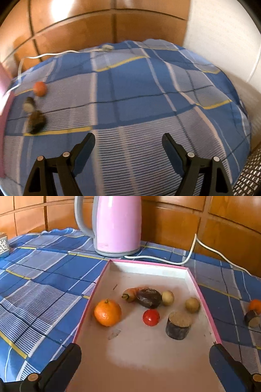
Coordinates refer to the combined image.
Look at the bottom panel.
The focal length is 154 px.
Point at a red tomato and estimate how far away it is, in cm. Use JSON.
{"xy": [151, 317], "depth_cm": 21.5}
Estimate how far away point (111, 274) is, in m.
0.33
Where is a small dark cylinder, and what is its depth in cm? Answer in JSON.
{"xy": [251, 319], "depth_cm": 24.9}
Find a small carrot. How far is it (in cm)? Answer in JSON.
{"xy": [131, 294], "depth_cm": 25.4}
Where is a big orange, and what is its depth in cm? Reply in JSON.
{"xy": [107, 312], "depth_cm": 20.0}
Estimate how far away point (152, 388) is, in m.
0.15
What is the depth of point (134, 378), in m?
0.16
